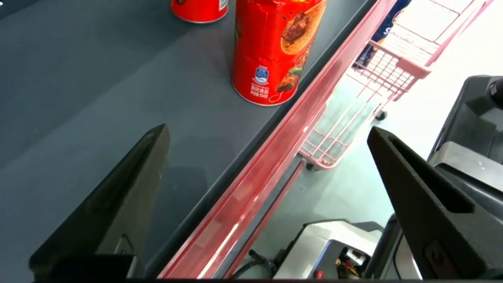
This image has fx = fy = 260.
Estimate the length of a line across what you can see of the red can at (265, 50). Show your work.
Real span: about 5.8 cm
Endpoints: (235, 49), (308, 53)
Apparent span = sqrt((308 - 235)^2 + (53 - 49)^2) = 73 px
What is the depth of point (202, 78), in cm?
25.1
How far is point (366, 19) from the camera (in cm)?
32.2
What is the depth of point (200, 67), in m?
0.257
